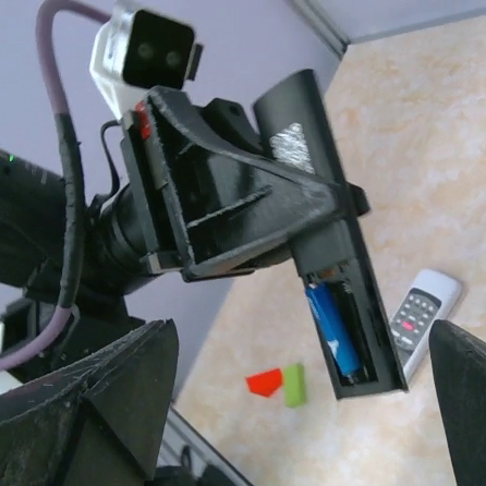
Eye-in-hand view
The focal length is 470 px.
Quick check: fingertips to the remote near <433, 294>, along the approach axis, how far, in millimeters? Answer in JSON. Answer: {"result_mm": 222}
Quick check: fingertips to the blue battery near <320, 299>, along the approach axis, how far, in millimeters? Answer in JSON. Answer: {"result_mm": 42}
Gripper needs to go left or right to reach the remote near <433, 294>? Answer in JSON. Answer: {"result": "right"}
